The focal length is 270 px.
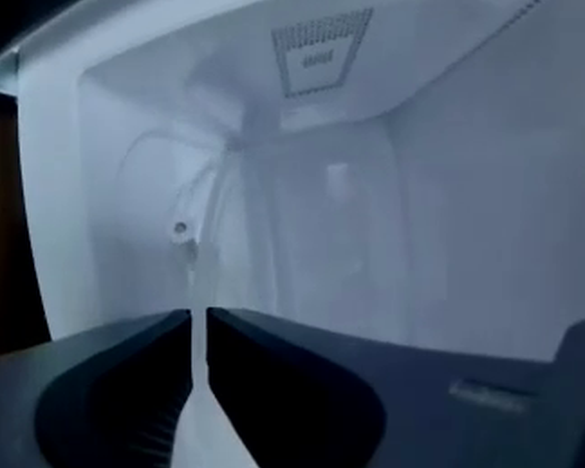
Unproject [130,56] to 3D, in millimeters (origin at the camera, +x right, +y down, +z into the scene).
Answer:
(-44, -51, 58)

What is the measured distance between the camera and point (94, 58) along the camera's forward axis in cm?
5.3

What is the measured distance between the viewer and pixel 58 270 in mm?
66

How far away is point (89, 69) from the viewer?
0.178 feet

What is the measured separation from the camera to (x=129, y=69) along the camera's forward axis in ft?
0.210

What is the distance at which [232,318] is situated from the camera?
100 millimetres

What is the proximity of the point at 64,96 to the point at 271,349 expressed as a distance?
3.93 inches

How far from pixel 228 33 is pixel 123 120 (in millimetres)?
52

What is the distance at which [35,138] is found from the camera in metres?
0.057

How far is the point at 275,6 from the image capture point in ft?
0.188

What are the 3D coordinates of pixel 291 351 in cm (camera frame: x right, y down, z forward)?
(0.1, 3.3, 7.8)

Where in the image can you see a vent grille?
(322, 53)

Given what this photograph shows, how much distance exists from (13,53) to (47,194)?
0.057 meters

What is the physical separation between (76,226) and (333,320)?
30.8 cm

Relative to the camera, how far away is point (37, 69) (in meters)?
0.051
